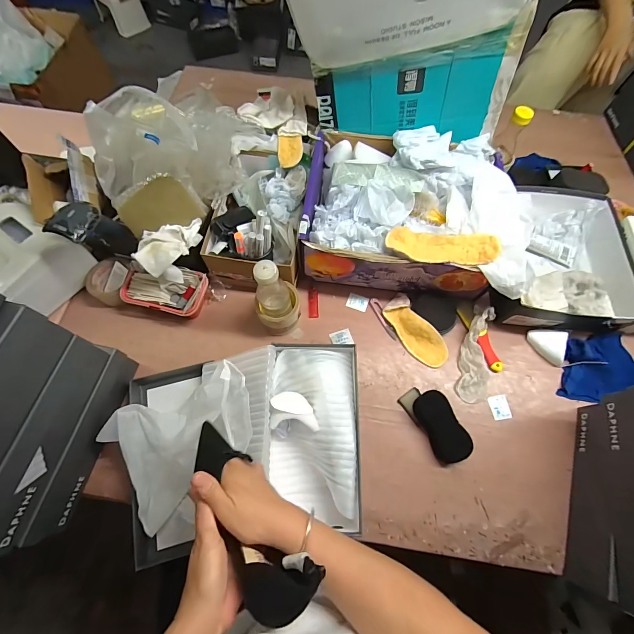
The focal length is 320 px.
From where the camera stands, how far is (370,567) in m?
0.336

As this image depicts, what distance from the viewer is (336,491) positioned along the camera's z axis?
0.508 m

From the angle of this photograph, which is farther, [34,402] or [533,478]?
[533,478]

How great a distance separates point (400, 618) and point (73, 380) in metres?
0.523

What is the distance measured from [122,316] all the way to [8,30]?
174.2 centimetres

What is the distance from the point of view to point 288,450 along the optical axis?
1.897 feet

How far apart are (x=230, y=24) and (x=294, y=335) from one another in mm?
2505

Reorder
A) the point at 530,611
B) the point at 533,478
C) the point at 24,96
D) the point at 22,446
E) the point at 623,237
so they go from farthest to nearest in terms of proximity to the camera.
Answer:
the point at 24,96
the point at 530,611
the point at 623,237
the point at 533,478
the point at 22,446

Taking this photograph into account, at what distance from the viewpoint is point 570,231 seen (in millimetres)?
747

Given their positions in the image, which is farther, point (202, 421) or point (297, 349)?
point (297, 349)

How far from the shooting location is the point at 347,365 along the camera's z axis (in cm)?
60.6

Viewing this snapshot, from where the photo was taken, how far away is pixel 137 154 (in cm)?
57.8

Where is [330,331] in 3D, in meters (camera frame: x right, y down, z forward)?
(0.029, 0.031, 0.695)

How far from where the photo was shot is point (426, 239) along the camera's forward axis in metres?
0.615

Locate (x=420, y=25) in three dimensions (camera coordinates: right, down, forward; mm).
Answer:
(164, -459, 509)

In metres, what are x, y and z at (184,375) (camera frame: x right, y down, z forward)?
(-0.269, 0.118, 0.655)

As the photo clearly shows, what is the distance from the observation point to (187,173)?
0.644 meters

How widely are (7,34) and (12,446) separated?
1.997m

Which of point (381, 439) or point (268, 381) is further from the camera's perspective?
point (381, 439)

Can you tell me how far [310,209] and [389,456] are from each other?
49.0cm

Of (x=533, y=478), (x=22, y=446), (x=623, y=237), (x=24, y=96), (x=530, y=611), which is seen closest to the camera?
(x=22, y=446)

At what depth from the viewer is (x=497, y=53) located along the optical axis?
1.811 feet

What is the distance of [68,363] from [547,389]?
0.855 meters
